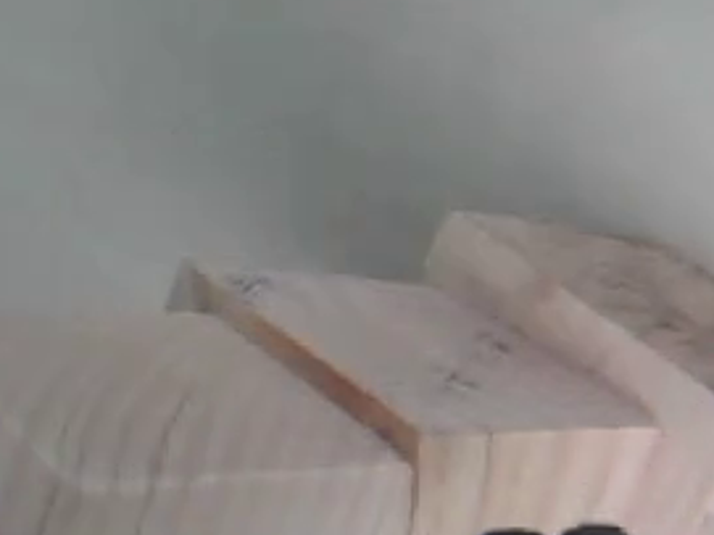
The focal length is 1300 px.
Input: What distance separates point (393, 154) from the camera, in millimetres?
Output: 381
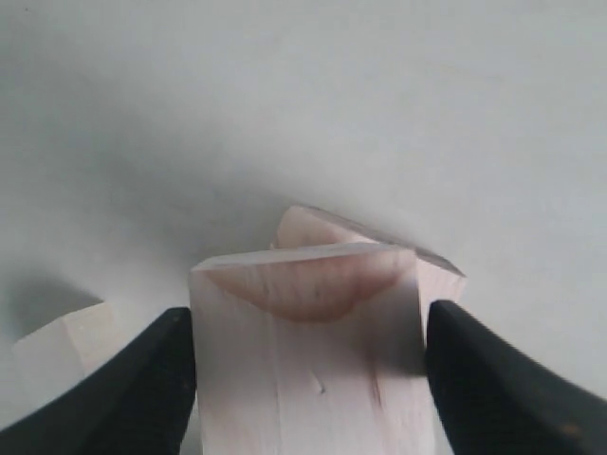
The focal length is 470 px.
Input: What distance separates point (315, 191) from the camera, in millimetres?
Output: 278
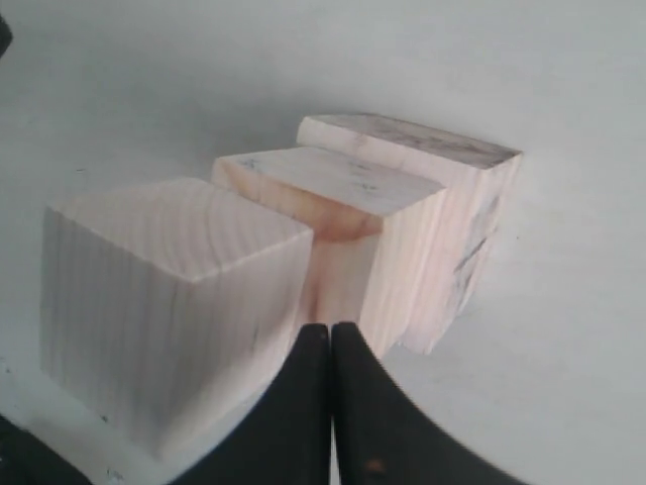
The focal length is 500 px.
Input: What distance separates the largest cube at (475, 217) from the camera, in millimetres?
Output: 187
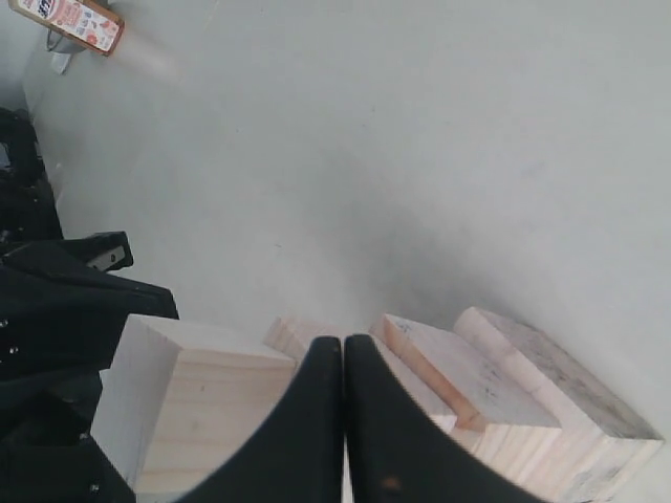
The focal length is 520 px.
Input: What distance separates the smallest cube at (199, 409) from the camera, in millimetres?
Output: 141
